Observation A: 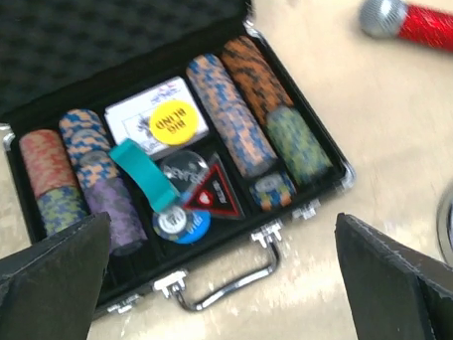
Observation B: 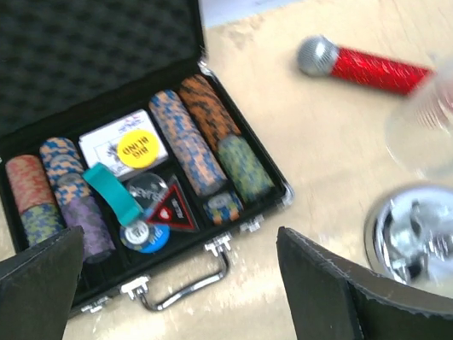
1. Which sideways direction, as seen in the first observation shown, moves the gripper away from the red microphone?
Left
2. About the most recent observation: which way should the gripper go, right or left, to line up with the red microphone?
Right
